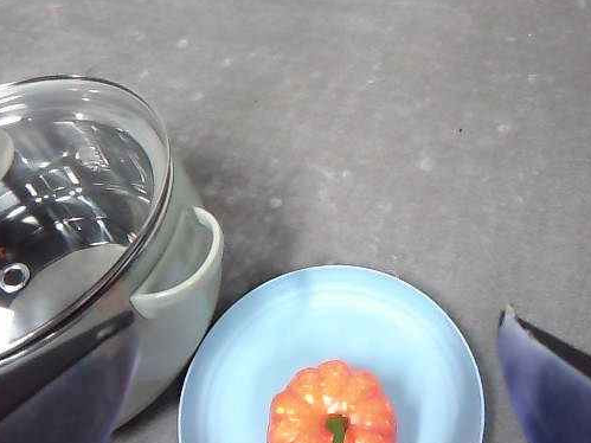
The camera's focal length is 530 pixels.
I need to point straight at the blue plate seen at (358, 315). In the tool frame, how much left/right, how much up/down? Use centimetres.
3.1 centimetres right; 14.0 centimetres down.
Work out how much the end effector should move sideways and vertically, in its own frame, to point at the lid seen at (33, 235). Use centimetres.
22.8 centimetres left; 9.3 centimetres down.
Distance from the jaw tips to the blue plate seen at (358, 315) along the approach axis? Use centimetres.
23.6 centimetres.
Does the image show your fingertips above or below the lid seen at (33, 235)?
Below.
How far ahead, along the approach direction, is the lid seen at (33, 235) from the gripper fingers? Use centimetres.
28.2 centimetres.
